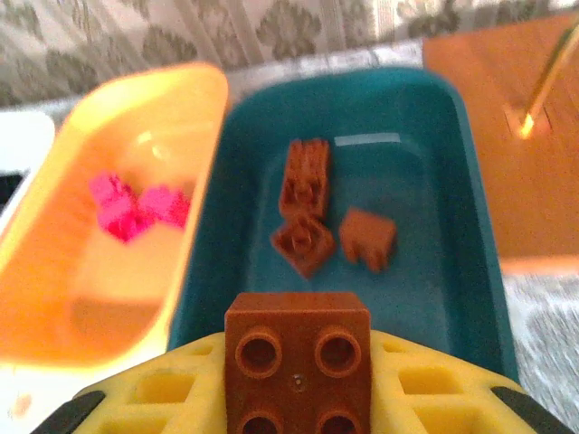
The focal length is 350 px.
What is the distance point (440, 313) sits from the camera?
216 millimetres

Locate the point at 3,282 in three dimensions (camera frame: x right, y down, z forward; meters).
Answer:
(-0.208, 0.047, 0.251)

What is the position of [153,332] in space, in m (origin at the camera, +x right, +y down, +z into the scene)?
(-0.074, 0.062, 0.187)

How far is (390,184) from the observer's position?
0.268 m

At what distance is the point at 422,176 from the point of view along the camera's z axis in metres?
0.263

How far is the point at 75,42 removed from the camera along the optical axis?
0.399m

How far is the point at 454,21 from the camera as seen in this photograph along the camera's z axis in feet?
1.101

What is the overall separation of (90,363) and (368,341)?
180 millimetres

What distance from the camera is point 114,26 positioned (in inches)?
14.77

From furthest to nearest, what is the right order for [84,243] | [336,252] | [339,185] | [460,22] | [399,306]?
[460,22] → [84,243] → [339,185] → [336,252] → [399,306]

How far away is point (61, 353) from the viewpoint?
10.09 inches

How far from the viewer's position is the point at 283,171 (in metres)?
0.298

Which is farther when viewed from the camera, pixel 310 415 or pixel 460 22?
pixel 460 22

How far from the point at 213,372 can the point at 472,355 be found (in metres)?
0.159

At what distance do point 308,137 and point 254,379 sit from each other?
242 millimetres

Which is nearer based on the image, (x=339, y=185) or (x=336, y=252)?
(x=336, y=252)

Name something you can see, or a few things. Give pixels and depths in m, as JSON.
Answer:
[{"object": "board", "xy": [488, 136], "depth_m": 0.250}, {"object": "brown brick", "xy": [298, 349], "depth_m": 0.074}]

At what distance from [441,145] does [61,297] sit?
1.045 feet
